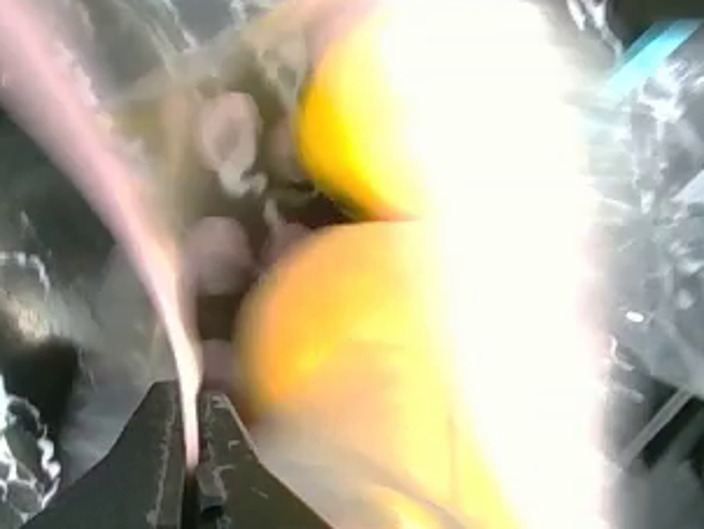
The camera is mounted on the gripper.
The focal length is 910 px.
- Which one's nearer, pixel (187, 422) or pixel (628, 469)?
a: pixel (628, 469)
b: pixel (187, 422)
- b: pixel (187, 422)
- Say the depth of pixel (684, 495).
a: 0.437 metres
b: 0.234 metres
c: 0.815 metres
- a: 0.437 metres
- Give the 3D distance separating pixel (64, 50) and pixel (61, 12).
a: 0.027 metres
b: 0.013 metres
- b: 0.013 metres
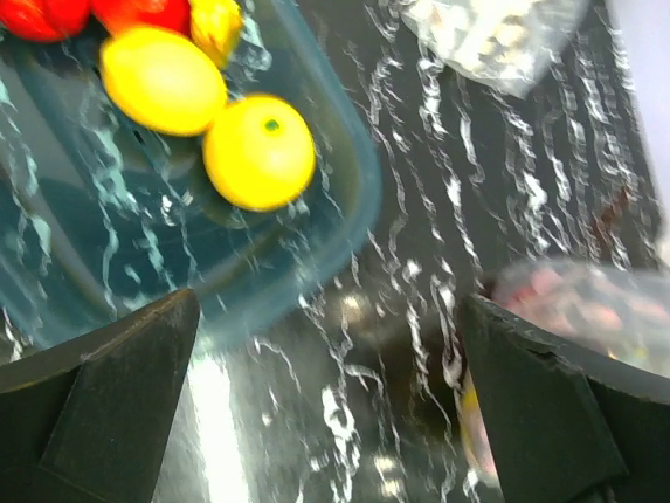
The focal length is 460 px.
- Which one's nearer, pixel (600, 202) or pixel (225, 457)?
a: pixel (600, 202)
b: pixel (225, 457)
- b: pixel (225, 457)
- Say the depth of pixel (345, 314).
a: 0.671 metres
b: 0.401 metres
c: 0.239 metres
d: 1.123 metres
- b: 0.401 metres
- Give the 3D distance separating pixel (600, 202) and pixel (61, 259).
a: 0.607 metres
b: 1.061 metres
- a: 0.607 metres
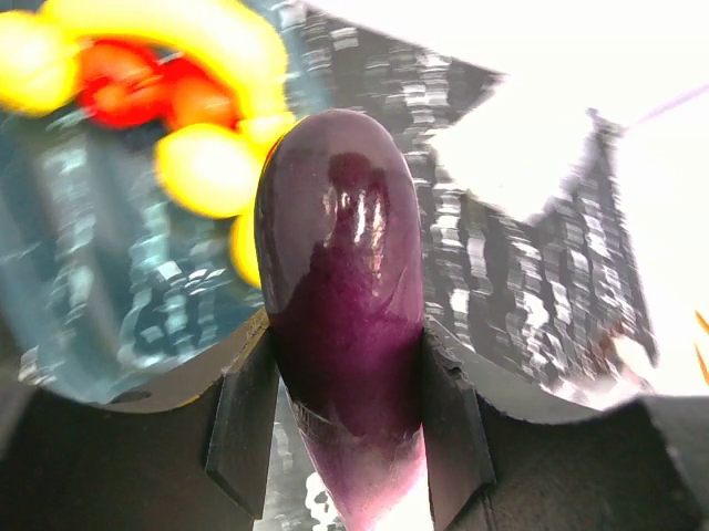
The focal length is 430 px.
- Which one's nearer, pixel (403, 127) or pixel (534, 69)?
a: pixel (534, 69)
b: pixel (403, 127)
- b: pixel (403, 127)
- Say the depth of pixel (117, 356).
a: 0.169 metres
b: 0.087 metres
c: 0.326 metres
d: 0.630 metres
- c: 0.326 metres
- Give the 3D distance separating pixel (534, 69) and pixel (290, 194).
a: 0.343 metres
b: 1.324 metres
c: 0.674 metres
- c: 0.674 metres
